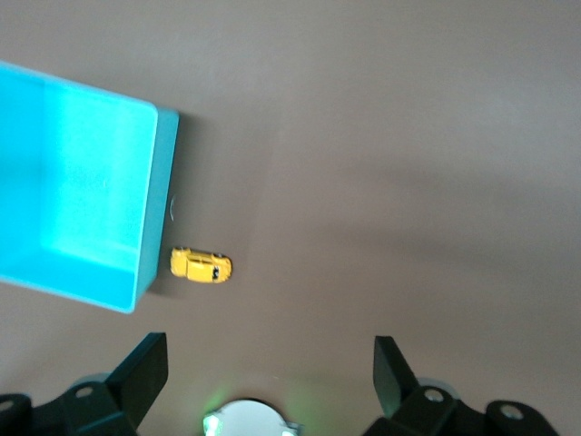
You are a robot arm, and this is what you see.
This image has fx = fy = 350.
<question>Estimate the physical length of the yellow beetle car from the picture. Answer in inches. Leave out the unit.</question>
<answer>4.1</answer>
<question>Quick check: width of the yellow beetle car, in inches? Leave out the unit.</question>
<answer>1.9</answer>
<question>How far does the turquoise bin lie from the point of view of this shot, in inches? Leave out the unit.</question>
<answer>23.1</answer>
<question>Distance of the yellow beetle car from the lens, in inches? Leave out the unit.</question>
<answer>23.4</answer>
